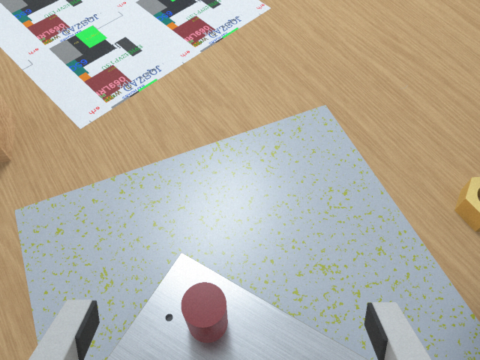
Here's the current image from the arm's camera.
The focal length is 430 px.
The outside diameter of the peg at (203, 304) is 21 millimetres.
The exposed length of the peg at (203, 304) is 33 millimetres.
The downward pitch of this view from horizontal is 58°.
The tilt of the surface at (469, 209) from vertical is 0°.
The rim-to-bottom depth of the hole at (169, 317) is 6 millimetres.
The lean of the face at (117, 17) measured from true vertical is 90°.
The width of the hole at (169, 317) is 4 millimetres.
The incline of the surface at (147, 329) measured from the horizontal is 0°.
